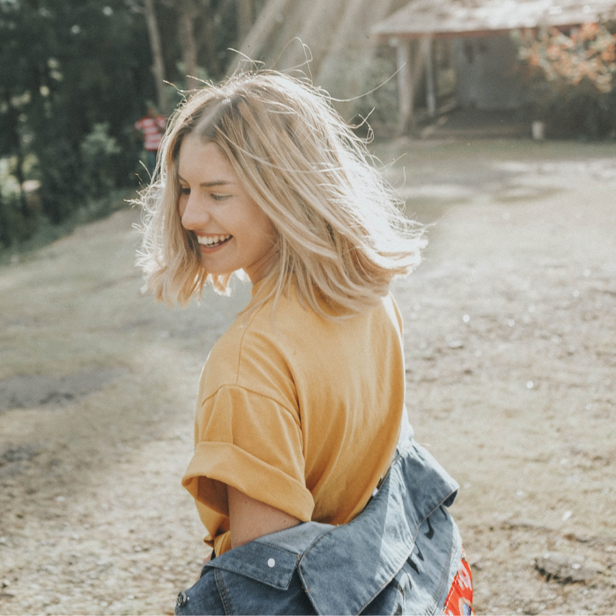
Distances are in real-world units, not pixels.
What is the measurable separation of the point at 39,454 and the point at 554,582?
2470mm

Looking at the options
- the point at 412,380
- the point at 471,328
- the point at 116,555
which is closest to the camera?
the point at 116,555

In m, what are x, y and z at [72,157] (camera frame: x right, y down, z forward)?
(-6.76, -4.33, 20.44)

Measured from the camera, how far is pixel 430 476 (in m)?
1.67

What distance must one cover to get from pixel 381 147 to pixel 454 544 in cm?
1599

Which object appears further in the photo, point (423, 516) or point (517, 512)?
point (517, 512)

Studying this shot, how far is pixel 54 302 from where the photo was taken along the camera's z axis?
6.87 m

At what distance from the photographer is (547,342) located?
4.57m

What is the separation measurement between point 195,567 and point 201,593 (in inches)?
56.7

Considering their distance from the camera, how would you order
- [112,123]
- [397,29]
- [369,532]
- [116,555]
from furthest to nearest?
[112,123], [397,29], [116,555], [369,532]

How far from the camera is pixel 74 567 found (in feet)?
8.67

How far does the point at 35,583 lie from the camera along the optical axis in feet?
8.38

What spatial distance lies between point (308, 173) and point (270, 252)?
0.20 m

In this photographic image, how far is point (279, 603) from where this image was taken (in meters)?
1.25

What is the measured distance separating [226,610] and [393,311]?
789mm

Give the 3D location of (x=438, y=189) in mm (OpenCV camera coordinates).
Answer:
(2047, -1854, 11195)

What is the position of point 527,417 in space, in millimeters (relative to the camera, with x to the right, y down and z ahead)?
(1104, 550, 3590)

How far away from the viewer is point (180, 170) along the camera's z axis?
5.11ft

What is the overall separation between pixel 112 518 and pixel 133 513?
9 centimetres

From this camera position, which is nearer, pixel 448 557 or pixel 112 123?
pixel 448 557

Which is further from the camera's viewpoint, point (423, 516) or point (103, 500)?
point (103, 500)

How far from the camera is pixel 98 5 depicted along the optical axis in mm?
21094

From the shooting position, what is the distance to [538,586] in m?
2.37
